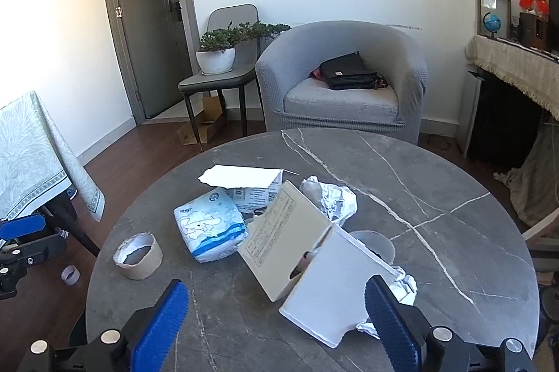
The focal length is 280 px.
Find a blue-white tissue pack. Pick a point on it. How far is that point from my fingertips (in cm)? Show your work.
Where the fingertips would meet: pixel (278, 281), depth ≈ 12.9 cm
Blue-white tissue pack: pixel (212, 225), depth ≈ 24.7 cm
Forward = object depth - fingertip depth = 24.7 - 12.9 = 11.8 cm
Right of the fingertips ≈ -5.9 cm
Down from the fingertips ≈ -1.8 cm
Straight-line distance = √(forward² + right² + down²) = √(11.8² + (-5.9)² + (-1.8)²) = 13.3 cm
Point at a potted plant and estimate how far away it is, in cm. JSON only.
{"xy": [218, 52], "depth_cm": 126.9}
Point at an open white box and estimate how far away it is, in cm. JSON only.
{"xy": [312, 275], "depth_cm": 16.9}
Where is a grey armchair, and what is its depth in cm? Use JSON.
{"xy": [343, 104], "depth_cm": 102.2}
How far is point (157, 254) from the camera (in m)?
0.25
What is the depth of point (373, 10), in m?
1.18
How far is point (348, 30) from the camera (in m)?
1.24
